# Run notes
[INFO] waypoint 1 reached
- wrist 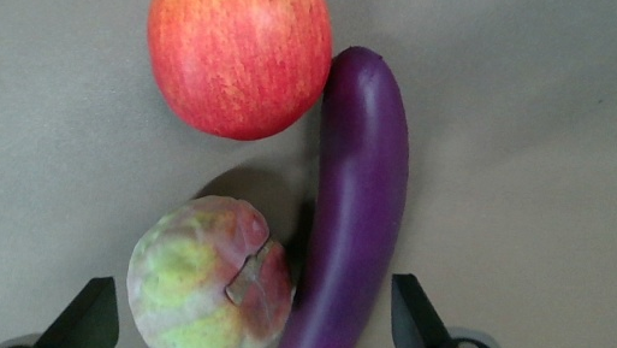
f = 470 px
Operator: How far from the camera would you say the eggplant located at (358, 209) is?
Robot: Approximately 20 cm.
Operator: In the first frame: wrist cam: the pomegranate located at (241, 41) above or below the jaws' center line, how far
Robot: 8 cm up.
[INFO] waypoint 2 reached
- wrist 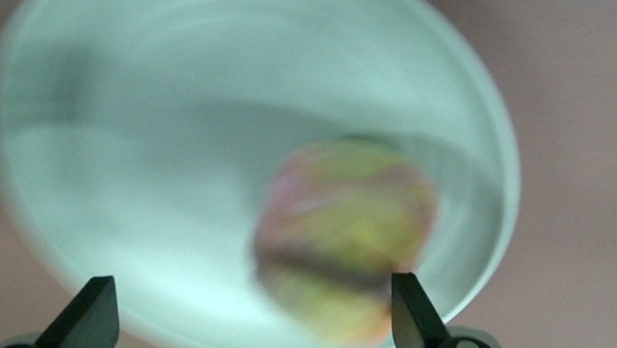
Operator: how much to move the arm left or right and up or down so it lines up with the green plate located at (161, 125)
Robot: 5 cm to the left and 5 cm up.
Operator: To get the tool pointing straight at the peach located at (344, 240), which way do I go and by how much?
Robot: 3 cm to the right and 2 cm up.
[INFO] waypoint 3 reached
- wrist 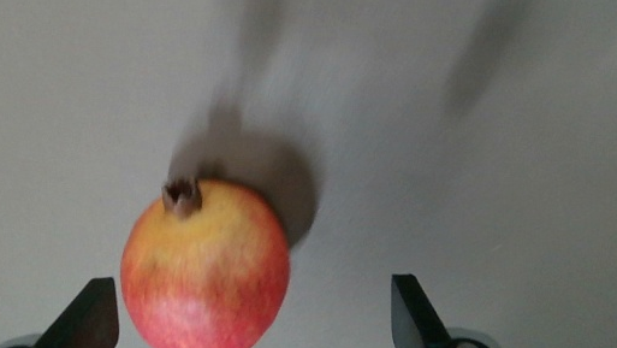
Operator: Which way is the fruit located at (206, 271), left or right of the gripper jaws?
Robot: Left.
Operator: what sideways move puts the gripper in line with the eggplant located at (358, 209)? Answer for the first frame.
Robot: 4 cm to the right.
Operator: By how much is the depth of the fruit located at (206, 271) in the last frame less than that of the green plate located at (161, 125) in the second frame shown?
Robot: 4 cm.
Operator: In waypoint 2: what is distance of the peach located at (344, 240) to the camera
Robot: Approximately 16 cm.
